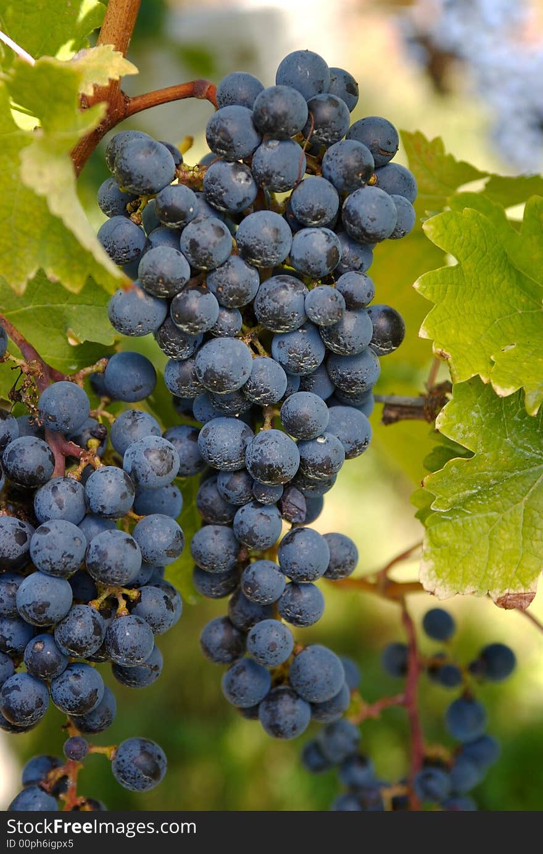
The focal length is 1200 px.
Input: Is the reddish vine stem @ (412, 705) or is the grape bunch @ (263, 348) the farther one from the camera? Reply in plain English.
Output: Depth comparison of the reddish vine stem @ (412, 705) and the grape bunch @ (263, 348): the farther is the reddish vine stem.
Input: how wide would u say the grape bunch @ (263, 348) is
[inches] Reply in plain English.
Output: The width across the grape bunch @ (263, 348) works out to 2.7 in.
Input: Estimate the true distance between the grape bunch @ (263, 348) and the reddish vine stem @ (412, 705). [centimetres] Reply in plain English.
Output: A string stretched from the grape bunch @ (263, 348) to the reddish vine stem @ (412, 705) would measure 17.3 cm.
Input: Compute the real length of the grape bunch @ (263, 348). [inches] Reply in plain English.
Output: The maximum extent of the grape bunch @ (263, 348) is roughly 6.5 in.
